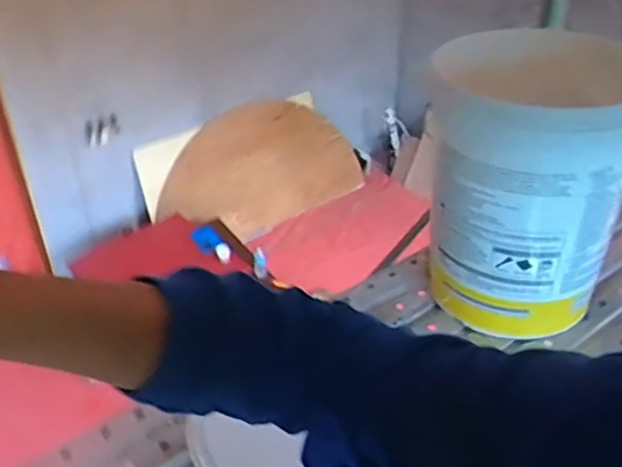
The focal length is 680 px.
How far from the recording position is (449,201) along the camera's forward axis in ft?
3.204

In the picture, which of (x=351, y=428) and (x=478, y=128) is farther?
(x=478, y=128)

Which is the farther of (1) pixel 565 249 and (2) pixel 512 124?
(1) pixel 565 249

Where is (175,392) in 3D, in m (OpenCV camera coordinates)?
(-0.074, 0.086, 0.370)

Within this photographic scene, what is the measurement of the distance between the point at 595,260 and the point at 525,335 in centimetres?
15.4

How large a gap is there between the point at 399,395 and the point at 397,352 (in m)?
0.023

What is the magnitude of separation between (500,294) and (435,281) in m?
0.128

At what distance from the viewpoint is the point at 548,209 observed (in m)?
0.896

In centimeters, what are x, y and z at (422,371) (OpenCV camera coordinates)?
(6.0, 7.4, 36.9)

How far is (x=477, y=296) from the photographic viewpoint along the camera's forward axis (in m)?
1.020

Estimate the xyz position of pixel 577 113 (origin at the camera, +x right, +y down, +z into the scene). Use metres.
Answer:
(0.306, -0.138, 0.788)

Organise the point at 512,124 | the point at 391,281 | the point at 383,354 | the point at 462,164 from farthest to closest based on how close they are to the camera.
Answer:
the point at 391,281 → the point at 462,164 → the point at 512,124 → the point at 383,354

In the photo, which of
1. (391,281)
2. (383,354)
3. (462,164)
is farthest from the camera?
(391,281)

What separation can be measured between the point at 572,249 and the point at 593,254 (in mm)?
40

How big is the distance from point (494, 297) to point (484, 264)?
0.065 meters

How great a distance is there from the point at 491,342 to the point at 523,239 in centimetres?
19.5

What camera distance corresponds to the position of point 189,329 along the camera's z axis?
356mm

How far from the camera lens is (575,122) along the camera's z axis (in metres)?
0.800

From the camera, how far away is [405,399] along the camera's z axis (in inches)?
14.67

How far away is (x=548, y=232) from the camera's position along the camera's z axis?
922 mm

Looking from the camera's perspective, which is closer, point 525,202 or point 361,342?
point 361,342

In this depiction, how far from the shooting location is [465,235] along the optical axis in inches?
38.24

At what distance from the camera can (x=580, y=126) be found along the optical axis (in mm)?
803
